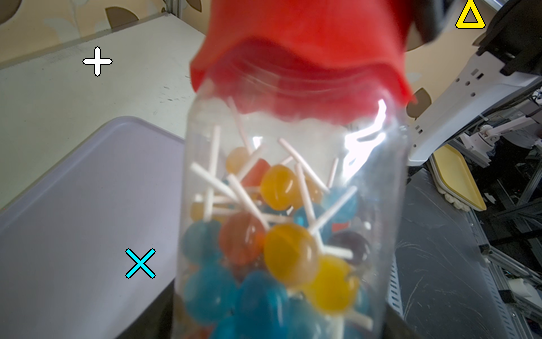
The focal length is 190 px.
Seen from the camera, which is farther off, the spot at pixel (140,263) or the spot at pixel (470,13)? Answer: the spot at pixel (470,13)
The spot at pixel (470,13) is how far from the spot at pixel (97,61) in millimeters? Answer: approximately 891 mm
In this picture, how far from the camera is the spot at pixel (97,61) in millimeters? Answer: approximately 408 mm
